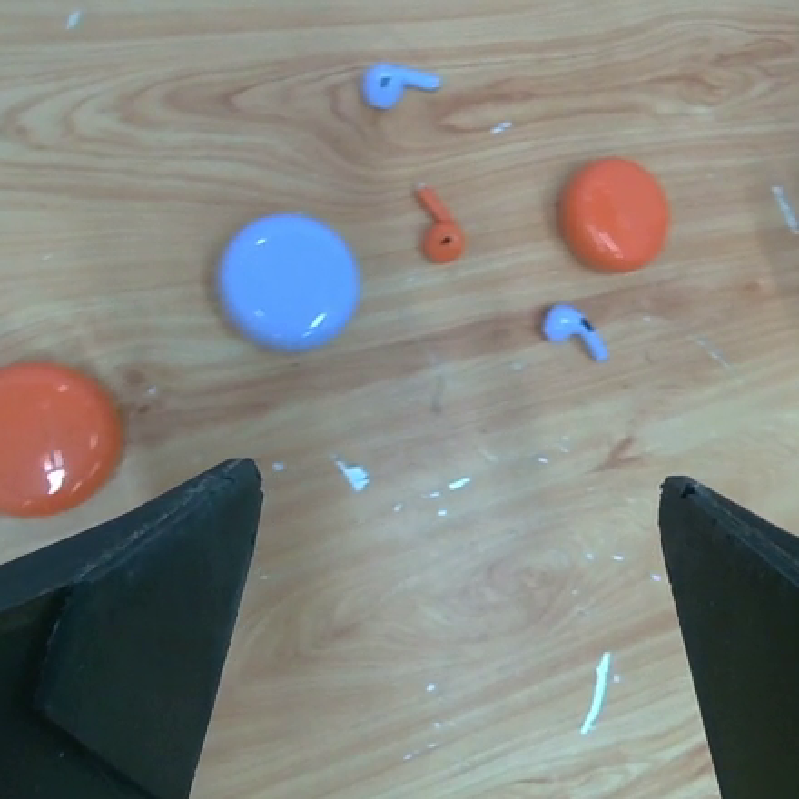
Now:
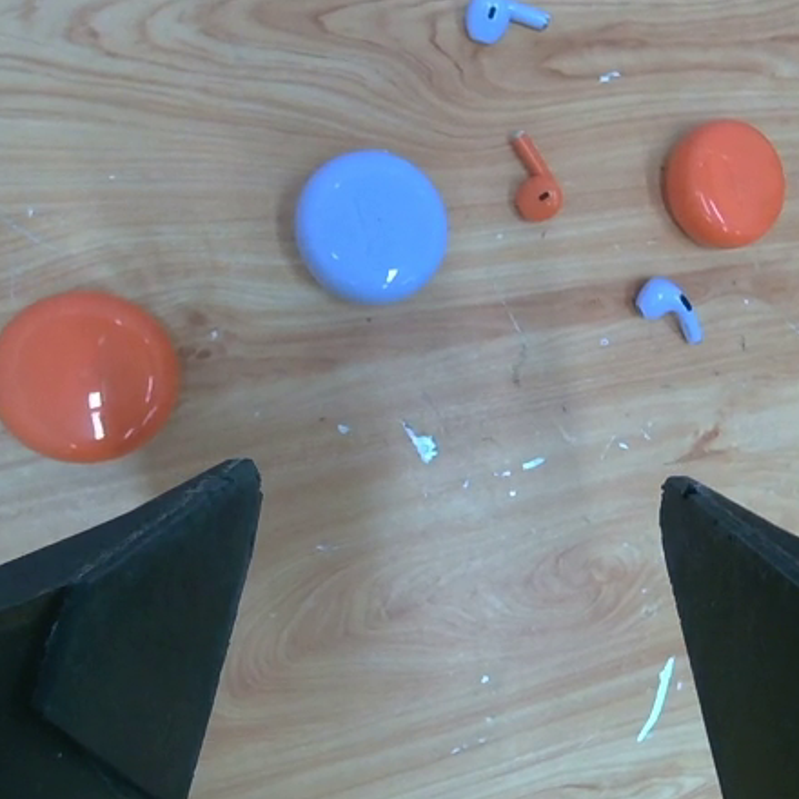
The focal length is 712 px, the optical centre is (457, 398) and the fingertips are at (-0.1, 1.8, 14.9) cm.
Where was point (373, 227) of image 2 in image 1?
[290, 281]
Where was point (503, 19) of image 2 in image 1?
[397, 86]
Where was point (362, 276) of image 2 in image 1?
[284, 327]
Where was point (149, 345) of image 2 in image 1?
[92, 405]
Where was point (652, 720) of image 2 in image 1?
[594, 712]
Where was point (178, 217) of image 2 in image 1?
[112, 287]
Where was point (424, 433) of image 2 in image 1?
[354, 464]
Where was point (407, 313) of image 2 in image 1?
[329, 356]
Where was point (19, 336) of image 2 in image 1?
out of view
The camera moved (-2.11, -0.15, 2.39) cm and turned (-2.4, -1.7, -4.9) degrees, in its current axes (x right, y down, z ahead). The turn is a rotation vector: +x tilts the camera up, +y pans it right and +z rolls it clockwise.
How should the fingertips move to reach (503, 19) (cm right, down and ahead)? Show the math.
In image 1: (397, 86)
Lens distortion: small
Corrected for the turn = (397, 86) rotated by (2.4, 1.7, 4.9) degrees = (446, 47)
Parallax in x = 446 - 503 = -57 px
Pixels from centre = 446 - 457 = -11 px
Depth = (focal length × move right - pixels from centre × move ahead) / parallax = (712 × (-2.11) - (-11) × 2.39) / (-57) = (-1502.32 - (-26.29)) / (-57) = -1476.03 / (-57) = 25.9 cm
Right of the camera ≈ 1.7 cm
Down from the camera ≈ -14.0 cm
Offset = (right, down, depth) - fingertips = (1.7, -14.0, 25.9) - (-0.1, 1.8, 14.9) = (1.8, -15.8, 11.0) cm
Between the fingers? no
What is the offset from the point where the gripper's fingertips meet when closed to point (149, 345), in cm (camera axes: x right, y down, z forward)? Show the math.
In image 1: (92, 405)
Lens distortion: small, but the parallax is too slight for a reliable depth
Depth ≈ 20.2 cm
Right of the camera = (x - centre x) × depth / focal length = (149 - 457) × 20.2 / 712 = -8.7 cm
Down from the camera = (y - centre y) × depth / focal length = (345 - 398) × 20.2 / 712 = -1.5 cm
Offset = (right, down, depth) - fingertips = (-8.7, -1.5, 20.2) - (-0.1, 1.8, 14.9) = (-8.6, -3.3, 5.3) cm
Between the fingers? no
